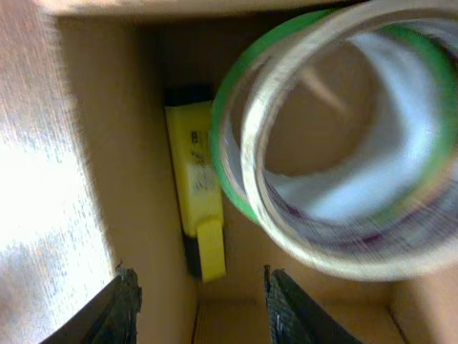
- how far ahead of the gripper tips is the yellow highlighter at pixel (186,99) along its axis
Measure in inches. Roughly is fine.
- Roughly 3 inches.
